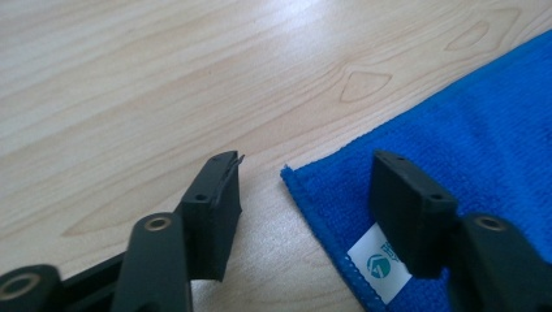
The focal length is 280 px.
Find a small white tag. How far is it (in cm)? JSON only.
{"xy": [382, 269], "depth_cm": 10.1}
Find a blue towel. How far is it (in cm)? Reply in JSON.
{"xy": [474, 134], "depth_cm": 12.4}
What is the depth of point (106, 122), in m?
0.127
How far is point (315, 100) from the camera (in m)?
0.134
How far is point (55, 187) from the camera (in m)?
0.114
